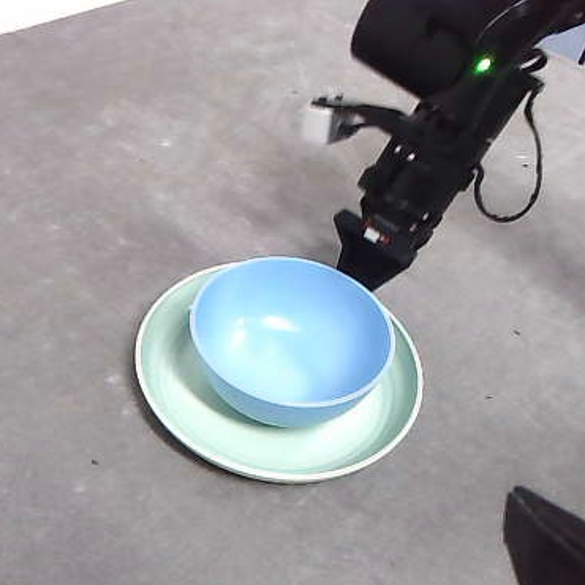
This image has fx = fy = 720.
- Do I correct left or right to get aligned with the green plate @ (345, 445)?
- Right
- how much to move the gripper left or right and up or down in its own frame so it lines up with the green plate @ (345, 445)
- Right by 68 millimetres / down by 165 millimetres
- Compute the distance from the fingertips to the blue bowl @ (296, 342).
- 412 millimetres
